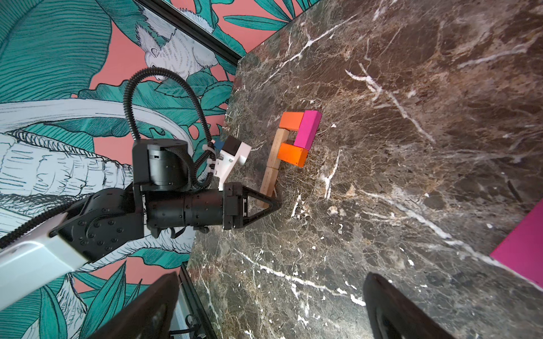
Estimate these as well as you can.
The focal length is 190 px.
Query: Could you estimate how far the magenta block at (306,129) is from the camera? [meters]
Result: 0.319 meters
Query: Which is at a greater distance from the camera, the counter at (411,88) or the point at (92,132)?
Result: the point at (92,132)
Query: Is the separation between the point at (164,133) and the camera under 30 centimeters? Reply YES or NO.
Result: NO
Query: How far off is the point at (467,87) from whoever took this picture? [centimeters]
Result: 18.4 centimeters
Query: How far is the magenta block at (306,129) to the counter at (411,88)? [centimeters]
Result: 14.4 centimeters
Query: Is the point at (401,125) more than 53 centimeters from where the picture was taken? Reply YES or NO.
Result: NO
